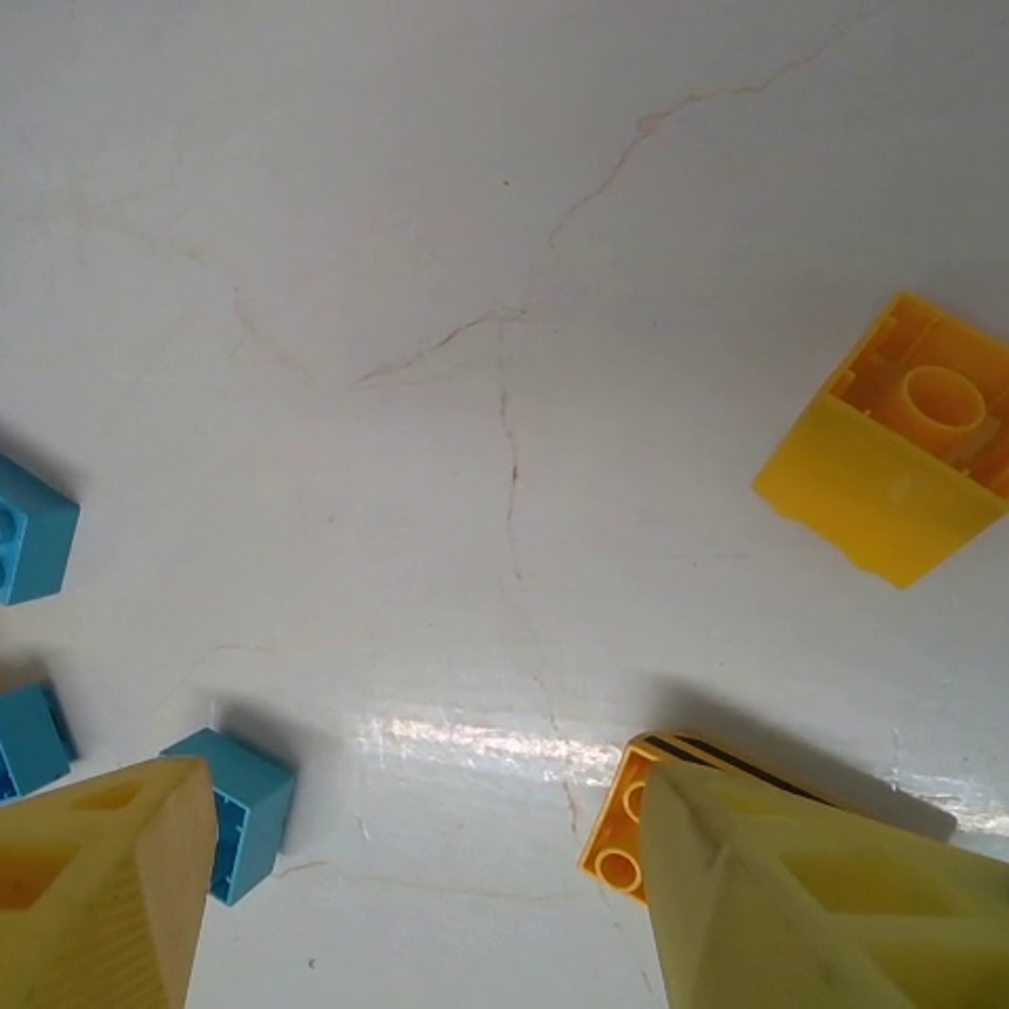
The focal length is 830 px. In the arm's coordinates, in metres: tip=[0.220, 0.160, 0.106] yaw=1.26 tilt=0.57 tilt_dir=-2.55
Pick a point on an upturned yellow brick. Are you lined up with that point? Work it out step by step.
Upturned yellow brick: pixel (915, 438)
Going straight down, the gripper lands at: (625, 614)
Gap right in the picture ≈ 0.050 m
Gap up in the picture ≈ 0.040 m
Picture right, in the arm's axes = (cos(yaw), sin(yaw)) = (cos(1.26), sin(1.26)) = (0.306, 0.952)
Picture up, in the arm's axes = (-sin(yaw), cos(yaw)) = (-0.952, 0.306)
Move = gap right * picture right + gap up * picture up = 0.050 * (0.306, 0.952) + 0.040 * (-0.952, 0.306) = (-0.023, 0.060) m
Goal = tip + move = (0.220, 0.160) + (-0.023, 0.060) = (0.197, 0.220) m
Distance to move = sqrt((-0.023)^2 + 0.060^2) = 0.064 m
Lined up (within 0.02 m)? 0.064 >= 0.02, so no
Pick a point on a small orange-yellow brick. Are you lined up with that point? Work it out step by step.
Small orange-yellow brick: pixel (621, 831)
Going straight down, the gripper lands at: (625, 614)
Gap right in the picture ≈ 0.005 m
Gap up in the picture ≈ -0.041 m
Picture right, in the arm's axes = (cos(yaw), sin(yaw)) = (cos(1.26), sin(1.26)) = (0.306, 0.952)
Picture up, in the arm's axes = (-sin(yaw), cos(yaw)) = (-0.952, 0.306)
Move = gap right * picture right + gap up * picture up = 0.005 * (0.306, 0.952) + (-0.041) * (-0.952, 0.306) = (0.041, -0.008) m
Goal = tip + move = (0.220, 0.160) + (0.041, -0.008) = (0.261, 0.152) m
Distance to move = sqrt(0.041^2 + (-0.008)^2) = 0.042 m
Lined up (within 0.02 m)? 0.042 >= 0.02, so no
